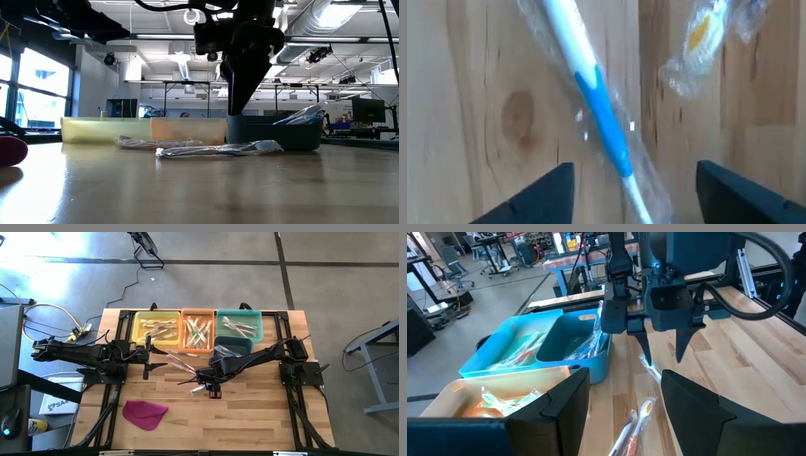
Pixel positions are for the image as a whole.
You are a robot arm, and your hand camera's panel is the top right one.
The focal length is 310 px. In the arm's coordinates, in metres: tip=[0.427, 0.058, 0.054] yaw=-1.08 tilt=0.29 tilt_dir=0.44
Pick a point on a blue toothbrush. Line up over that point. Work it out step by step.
Blue toothbrush: pixel (587, 91)
Going straight down, the gripper lands at: (630, 146)
Offset right in the image ~ -0.022 m
Offset up in the image ~ 0.030 m
Image right, in the arm's axes = (cos(yaw), sin(yaw)) = (cos(-1.08), sin(-1.08)) = (0.471, -0.882)
Image up, in the arm's axes = (-sin(yaw), cos(yaw)) = (0.882, 0.471)
Move = offset right * image right + offset up * image up = -0.022 * (0.471, -0.882) + 0.030 * (0.882, 0.471) = (0.016, 0.034) m
Target = tip + move = (0.427, 0.058) + (0.016, 0.034) = (0.443, 0.092) m
Distance to move = sqrt(0.016**2 + 0.034**2) = 0.038 m
Lined up before moving (within 0.02 m)? 0.038 >= 0.02, so no
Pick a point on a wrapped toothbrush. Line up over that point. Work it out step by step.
Wrapped toothbrush: pixel (708, 32)
Going straight down, the gripper lands at: (630, 146)
Offset right in the image ~ 0.041 m
Offset up in the image ~ 0.061 m
Image right, in the arm's axes = (cos(yaw), sin(yaw)) = (cos(-1.08), sin(-1.08)) = (0.471, -0.882)
Image up, in the arm's axes = (-sin(yaw), cos(yaw)) = (0.882, 0.471)
Move = offset right * image right + offset up * image up = 0.041 * (0.471, -0.882) + 0.061 * (0.882, 0.471) = (0.073, -0.007) m
Target = tip + move = (0.427, 0.058) + (0.073, -0.007) = (0.500, 0.051) m
Distance to move = sqrt(0.073**2 + (-0.007)**2) = 0.073 m
Lined up before moving (within 0.02 m)? 0.073 >= 0.02, so no
